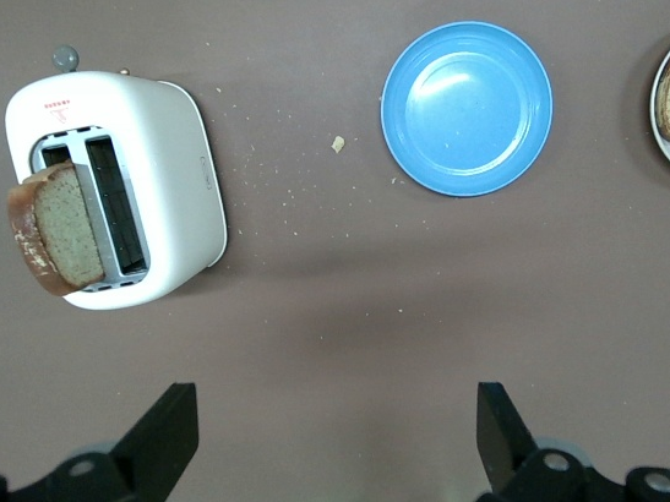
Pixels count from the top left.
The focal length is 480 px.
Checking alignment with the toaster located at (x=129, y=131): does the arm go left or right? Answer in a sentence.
To grasp the toaster located at (x=129, y=131), the jaws have to slide left.

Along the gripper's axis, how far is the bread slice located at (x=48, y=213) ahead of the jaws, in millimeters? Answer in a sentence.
The fingertips would come level with the bread slice located at (x=48, y=213) after a forward move of 222 millimeters.

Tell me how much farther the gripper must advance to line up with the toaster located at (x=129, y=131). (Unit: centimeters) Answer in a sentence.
Along the tool axis, the toaster located at (x=129, y=131) sits beyond the tool tip by 27.0 centimeters.

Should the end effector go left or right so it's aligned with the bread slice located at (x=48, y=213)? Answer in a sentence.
The bread slice located at (x=48, y=213) is positioned to the gripper's left.

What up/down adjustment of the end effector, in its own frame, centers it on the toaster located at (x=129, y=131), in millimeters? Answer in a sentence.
The up/down move of the end effector in its own frame that lines it up with the toaster located at (x=129, y=131) is 112 millimeters up.

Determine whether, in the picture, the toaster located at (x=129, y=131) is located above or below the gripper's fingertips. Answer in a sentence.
The toaster located at (x=129, y=131) appears above the gripper's fingertips in the picture.

